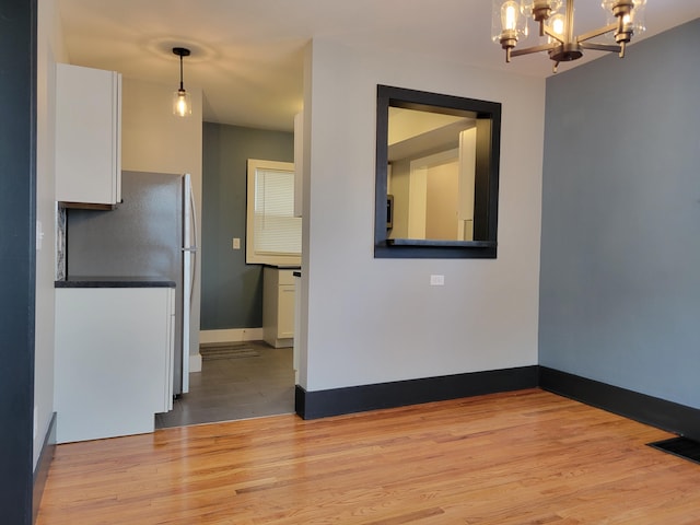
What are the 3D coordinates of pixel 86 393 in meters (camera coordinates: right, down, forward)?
(-1.46, 0.72, 2.66)

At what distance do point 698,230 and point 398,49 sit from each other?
218 cm

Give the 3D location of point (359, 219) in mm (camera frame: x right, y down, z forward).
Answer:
(63, -293, 3254)

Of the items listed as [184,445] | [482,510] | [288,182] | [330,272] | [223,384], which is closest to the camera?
[482,510]

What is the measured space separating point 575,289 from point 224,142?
3.95 meters

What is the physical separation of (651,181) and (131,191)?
11.2ft

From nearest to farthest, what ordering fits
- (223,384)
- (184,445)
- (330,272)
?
(184,445) → (330,272) → (223,384)

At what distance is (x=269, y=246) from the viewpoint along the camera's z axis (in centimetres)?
575

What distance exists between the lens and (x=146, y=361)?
2.77 meters

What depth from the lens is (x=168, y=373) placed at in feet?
9.36

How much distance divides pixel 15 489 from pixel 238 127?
447 cm

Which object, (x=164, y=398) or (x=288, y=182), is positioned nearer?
(x=164, y=398)

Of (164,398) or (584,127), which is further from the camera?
(584,127)

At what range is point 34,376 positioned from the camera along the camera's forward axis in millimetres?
1820

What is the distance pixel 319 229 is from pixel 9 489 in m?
2.03

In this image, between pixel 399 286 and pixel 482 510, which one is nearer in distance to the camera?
pixel 482 510

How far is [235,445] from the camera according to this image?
2652mm

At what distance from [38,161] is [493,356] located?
3202 millimetres

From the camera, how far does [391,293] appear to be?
3365 mm

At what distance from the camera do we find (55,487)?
2.16 metres

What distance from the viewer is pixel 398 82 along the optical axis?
334 cm

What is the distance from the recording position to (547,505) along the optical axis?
2.07 meters

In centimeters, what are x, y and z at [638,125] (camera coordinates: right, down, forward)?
(189, -90, 314)
